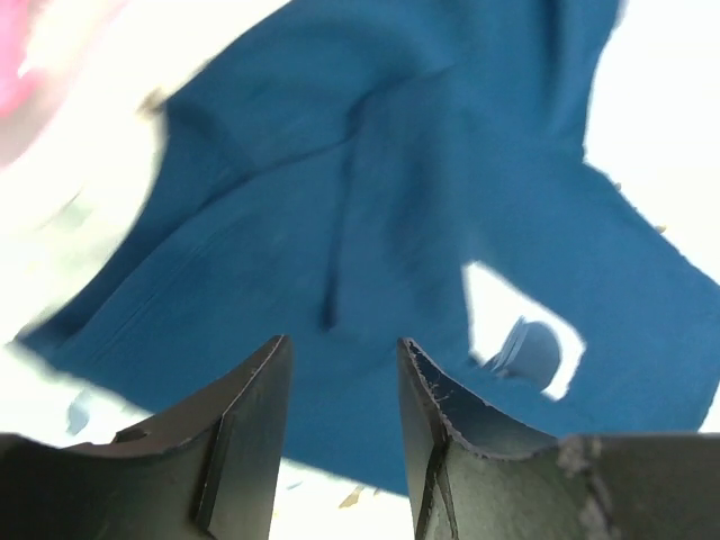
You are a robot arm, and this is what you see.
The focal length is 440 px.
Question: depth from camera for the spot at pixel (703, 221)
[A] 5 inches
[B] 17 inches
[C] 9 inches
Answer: [B] 17 inches

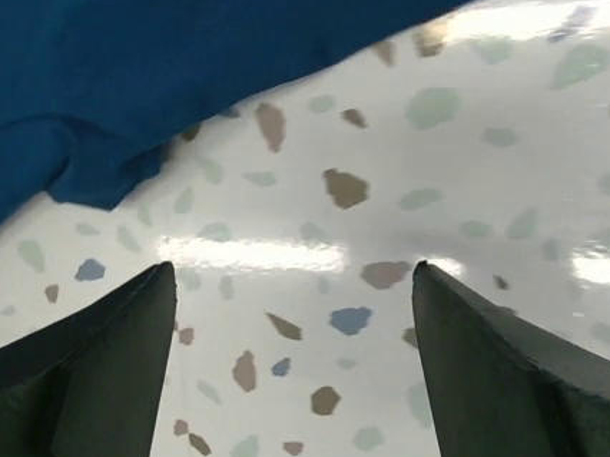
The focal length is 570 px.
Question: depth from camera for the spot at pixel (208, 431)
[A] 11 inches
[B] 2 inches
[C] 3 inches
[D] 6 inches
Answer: [A] 11 inches

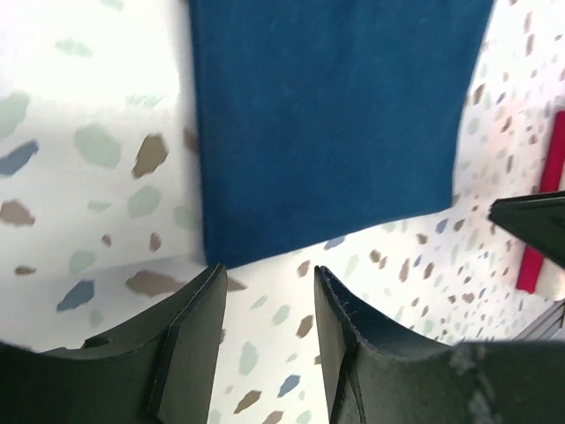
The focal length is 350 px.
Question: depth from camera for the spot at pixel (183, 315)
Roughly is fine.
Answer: 4 inches

